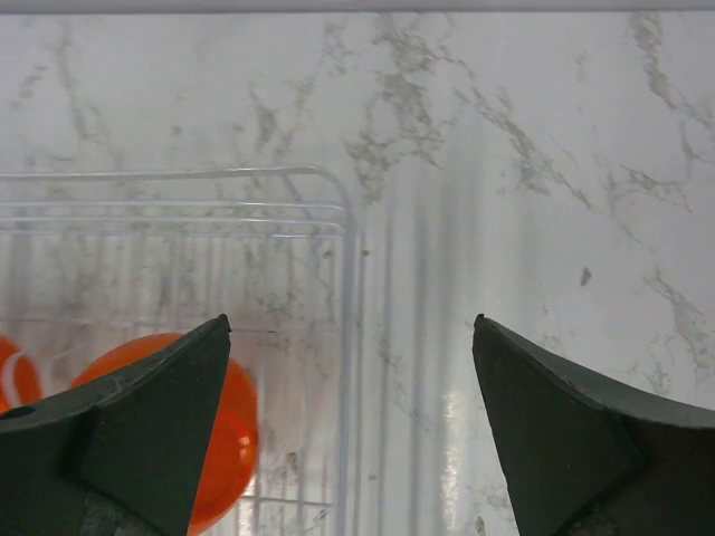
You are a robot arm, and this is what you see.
- Tell me how far into the scene the red-orange bowl @ column 225, row 441 sits, measured from the camera. Answer in a sentence.
- Relative to the camera, the red-orange bowl @ column 225, row 441 sits at a depth of 20.6 cm.
- Does the surface at column 693, row 85 appear deeper in the image than the surface at column 173, row 479?
- Yes.
- The surface at column 516, row 312 is how far from the camera? Answer in a sentence.
- The camera is separated from the surface at column 516, row 312 by 28.3 cm.
- distance from camera to the surface at column 334, row 152? Answer in a sentence.
- The depth at the surface at column 334, row 152 is 30.5 cm.
- Estimate, in the real 3D scene, the distance from the surface at column 192, row 170 to the red-orange bowl @ column 225, row 441. Answer in a sentence.
- The surface at column 192, row 170 and the red-orange bowl @ column 225, row 441 are 19.9 cm apart.
